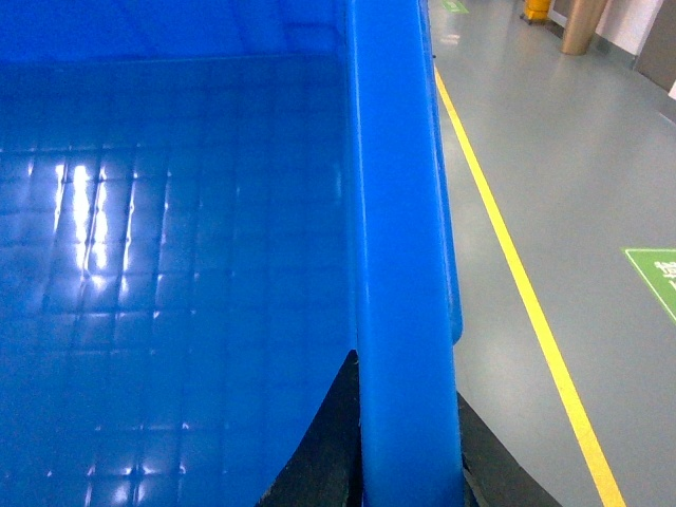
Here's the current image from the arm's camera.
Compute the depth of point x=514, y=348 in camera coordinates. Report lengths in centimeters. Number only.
142.5

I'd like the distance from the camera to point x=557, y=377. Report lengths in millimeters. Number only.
1330

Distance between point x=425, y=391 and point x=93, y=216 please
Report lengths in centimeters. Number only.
25.0

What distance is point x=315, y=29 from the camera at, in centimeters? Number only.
25.8

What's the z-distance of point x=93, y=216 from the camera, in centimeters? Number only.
25.2

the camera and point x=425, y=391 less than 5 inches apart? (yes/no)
Yes.

